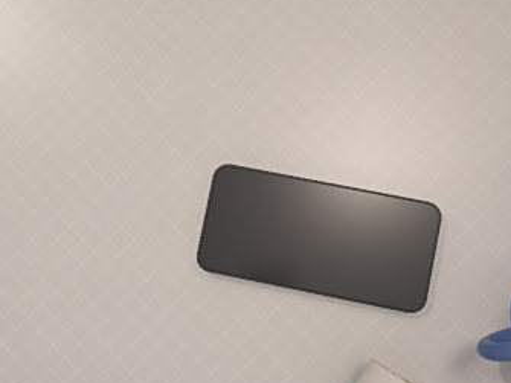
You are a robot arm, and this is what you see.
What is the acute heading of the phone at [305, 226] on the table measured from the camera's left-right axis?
11°
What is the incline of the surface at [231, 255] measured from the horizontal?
0°
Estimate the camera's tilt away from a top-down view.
9°
